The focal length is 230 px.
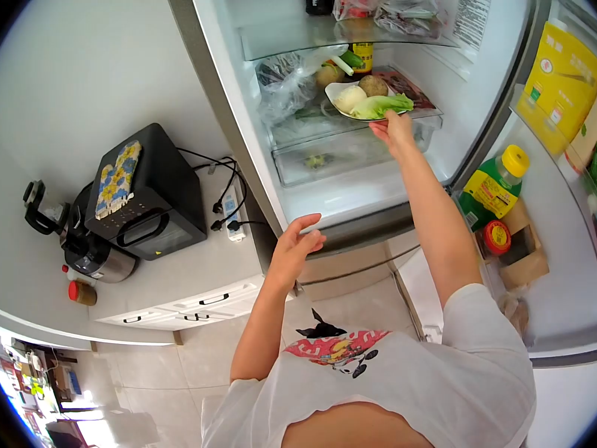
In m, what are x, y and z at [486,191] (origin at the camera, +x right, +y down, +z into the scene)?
(0.354, -0.057, 0.324)

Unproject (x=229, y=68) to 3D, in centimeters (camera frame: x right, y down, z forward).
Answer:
(-7.0, -15.0, 17.9)

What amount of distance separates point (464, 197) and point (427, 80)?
32.1 cm

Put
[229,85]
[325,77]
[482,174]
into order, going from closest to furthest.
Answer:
[229,85], [482,174], [325,77]

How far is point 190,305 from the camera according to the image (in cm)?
75.4

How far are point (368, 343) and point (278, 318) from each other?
0.511 ft

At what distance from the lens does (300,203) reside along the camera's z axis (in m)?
0.511

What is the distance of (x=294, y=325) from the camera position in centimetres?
128.0

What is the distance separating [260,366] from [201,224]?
0.498 meters

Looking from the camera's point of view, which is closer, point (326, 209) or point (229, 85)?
point (229, 85)

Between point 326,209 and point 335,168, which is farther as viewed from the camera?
point 335,168

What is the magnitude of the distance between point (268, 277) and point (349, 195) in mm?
298

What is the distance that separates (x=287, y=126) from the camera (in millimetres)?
511

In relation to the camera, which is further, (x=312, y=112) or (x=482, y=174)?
(x=312, y=112)

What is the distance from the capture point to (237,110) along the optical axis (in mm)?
230

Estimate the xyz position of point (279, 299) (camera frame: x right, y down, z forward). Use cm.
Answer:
(-3.0, 11.8, 34.5)

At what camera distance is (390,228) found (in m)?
0.545

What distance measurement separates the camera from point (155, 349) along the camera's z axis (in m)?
1.199

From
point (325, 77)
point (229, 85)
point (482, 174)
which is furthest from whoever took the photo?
point (325, 77)

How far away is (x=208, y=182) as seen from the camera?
0.822 meters

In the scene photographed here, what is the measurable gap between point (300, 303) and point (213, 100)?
4.187 ft

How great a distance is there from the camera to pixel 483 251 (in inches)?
13.49

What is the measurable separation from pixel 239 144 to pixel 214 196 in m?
0.583
